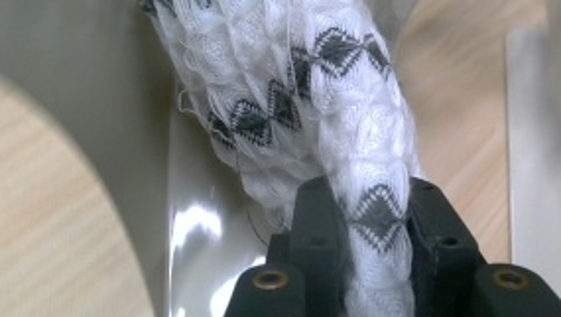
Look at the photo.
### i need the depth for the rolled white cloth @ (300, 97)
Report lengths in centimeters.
~9.4 centimeters

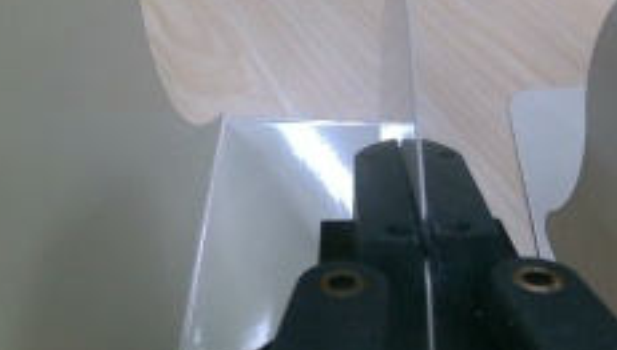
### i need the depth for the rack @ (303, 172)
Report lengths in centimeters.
~25.3 centimeters

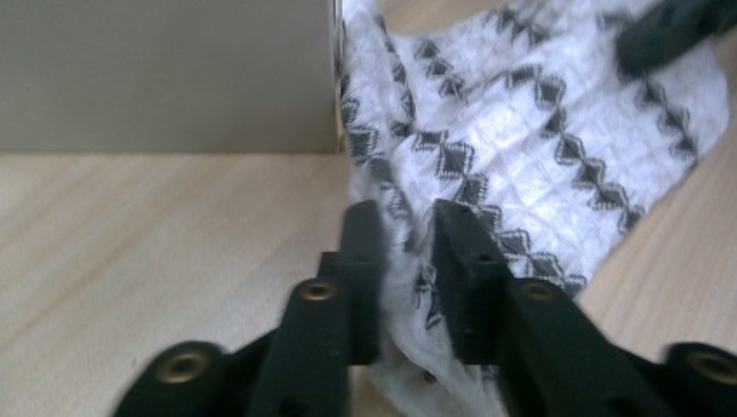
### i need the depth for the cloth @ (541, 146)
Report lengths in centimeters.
~12.6 centimeters

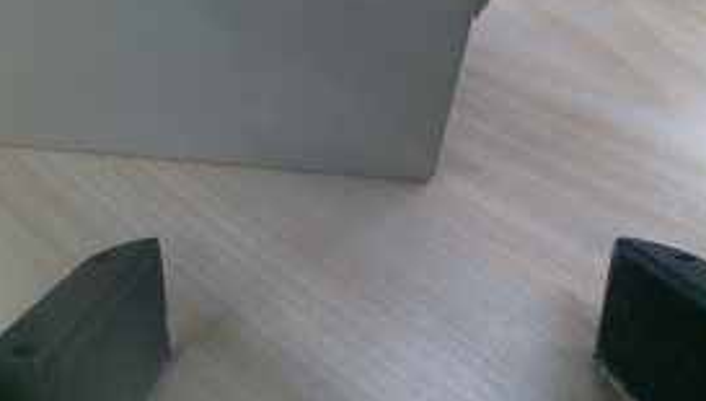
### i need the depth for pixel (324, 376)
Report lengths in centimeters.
~10.4 centimeters

